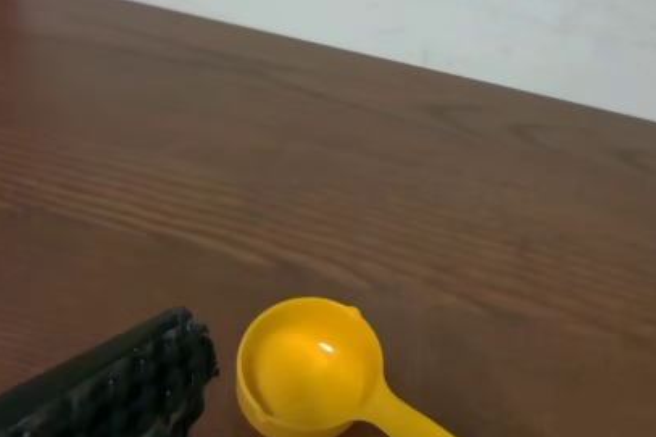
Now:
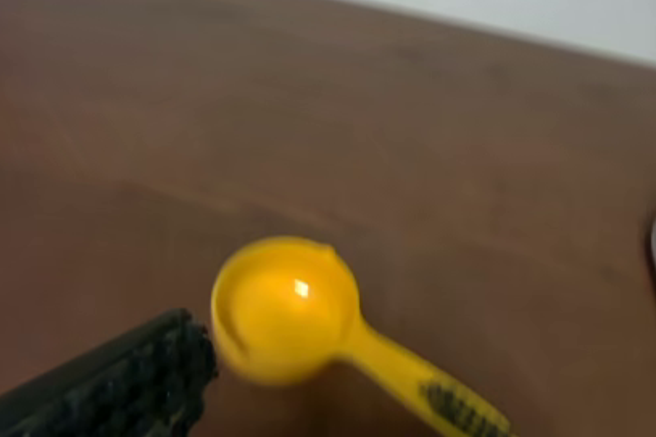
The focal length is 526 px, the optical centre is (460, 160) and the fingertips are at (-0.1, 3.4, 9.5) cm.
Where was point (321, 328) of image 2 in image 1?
[343, 392]
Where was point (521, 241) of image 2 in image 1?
[545, 304]
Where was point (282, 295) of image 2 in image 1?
[306, 358]
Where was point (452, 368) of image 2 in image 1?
out of view
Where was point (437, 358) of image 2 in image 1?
[458, 427]
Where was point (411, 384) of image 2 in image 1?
out of view
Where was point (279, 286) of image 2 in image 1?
[303, 347]
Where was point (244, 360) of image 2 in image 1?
[266, 420]
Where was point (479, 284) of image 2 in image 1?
[502, 349]
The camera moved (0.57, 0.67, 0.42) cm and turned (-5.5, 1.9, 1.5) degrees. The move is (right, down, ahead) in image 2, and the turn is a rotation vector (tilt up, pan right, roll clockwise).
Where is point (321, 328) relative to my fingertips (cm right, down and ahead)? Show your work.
Same point in image 1: (343, 392)
Lens distortion: small
Corrected for the turn = (343, 392) rotated by (5.5, -1.9, -1.5) degrees = (335, 339)
Disparity in x = 335 − 321 = 14 px
Pixels from centre = 335 − 460 = -125 px
Depth = (focal length × move right − pixels from centre × move ahead) / disparity = (526 × 0.57 − (-125) × 0.42) / 14 = (299.82 − (-52.5)) / 14 = 352.32 / 14 = 25.2 cm
Right of the camera = (x − centre x) × depth / focal length = (321 − 460) × 25.2 / 526 = -6.7 cm
Down from the camera = (y − centre y) × depth / focal length = (328 − 160) × 25.2 / 526 = 8.0 cm
From the fingertips = (right, down, depth) − fingertips = (-6.7, 8.0, 25.2) − (-0.1, 3.4, 9.5) = (-6.6, 4.6, 15.7) cm
Between the fingers? no
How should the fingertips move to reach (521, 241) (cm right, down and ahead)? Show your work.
Same point in image 1: (545, 304)
Lens distortion: small
Corrected for the turn = (545, 304) rotated by (5.5, -1.9, -1.5) degrees = (529, 248)
Disparity in x = 529 − 521 = 8 px, too small to triangulate
Depth by eye ≈ 34.1 cm
Right of the camera = (x − centre x) × depth / focal length = (521 − 460) × 34.1 / 526 = 4.0 cm
Down from the camera = (y − centre y) × depth / focal length = (241 − 160) × 34.1 / 526 = 5.3 cm
From the fingertips = (right, down, depth) − fingertips = (4.0, 5.3, 34.1) − (-0.1, 3.4, 9.5) = (4.1, 1.9, 24.6) cm
Between the fingers? no
